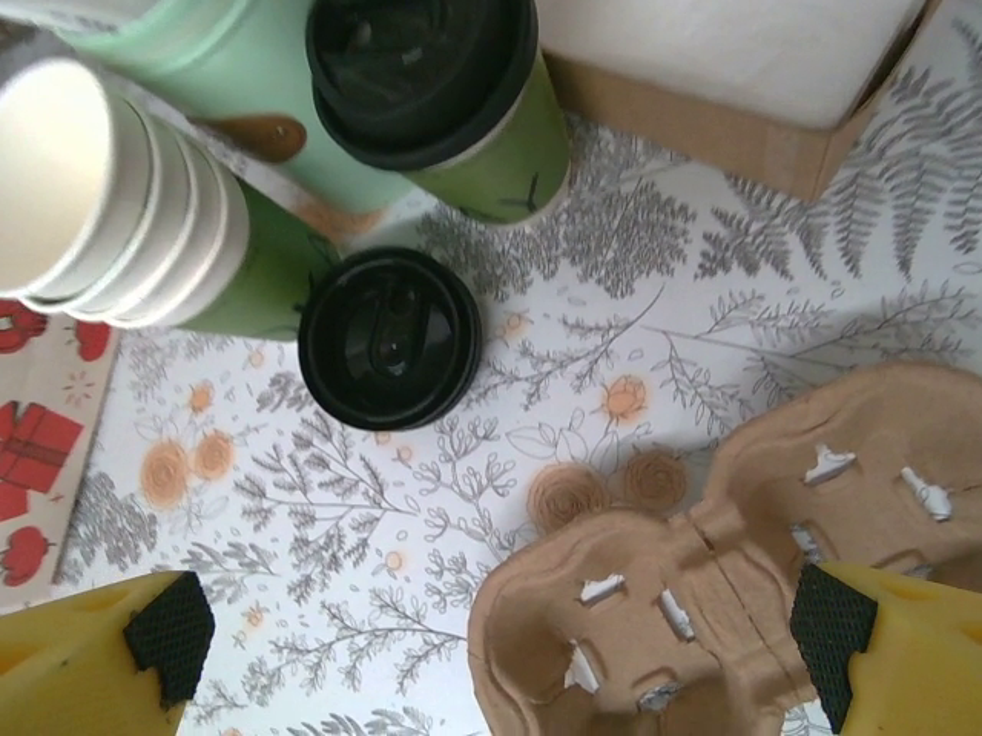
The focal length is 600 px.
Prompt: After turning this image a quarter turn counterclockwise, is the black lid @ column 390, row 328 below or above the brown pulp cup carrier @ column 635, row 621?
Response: below

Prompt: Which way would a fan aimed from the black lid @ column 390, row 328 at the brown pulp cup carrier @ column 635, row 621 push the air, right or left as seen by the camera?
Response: right

